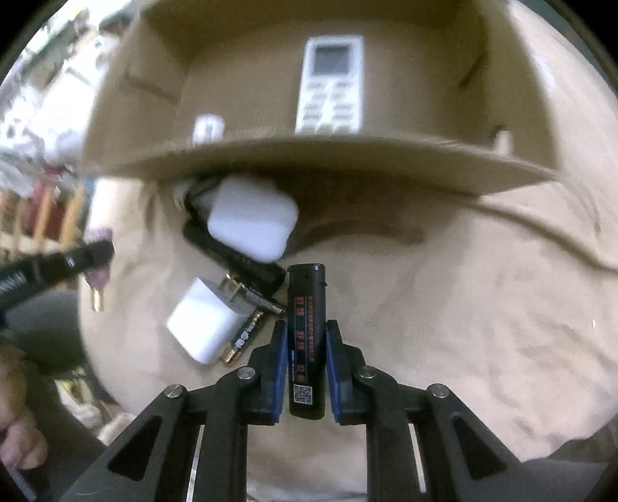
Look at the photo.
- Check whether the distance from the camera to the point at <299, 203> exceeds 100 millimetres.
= yes
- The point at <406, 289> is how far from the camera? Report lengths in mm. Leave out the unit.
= 131
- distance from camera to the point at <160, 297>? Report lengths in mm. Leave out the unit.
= 168
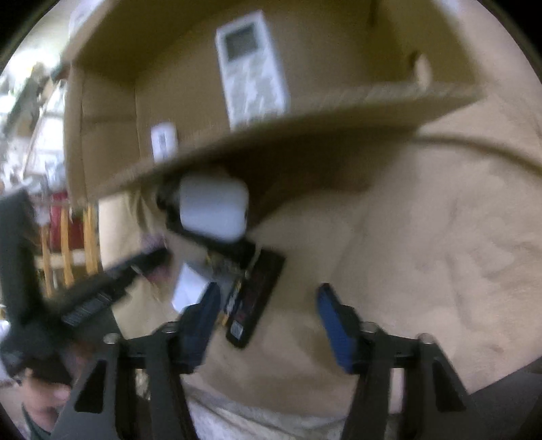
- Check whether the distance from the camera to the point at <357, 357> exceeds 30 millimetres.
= yes
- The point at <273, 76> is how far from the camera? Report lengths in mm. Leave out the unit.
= 110
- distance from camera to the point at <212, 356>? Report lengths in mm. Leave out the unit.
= 164
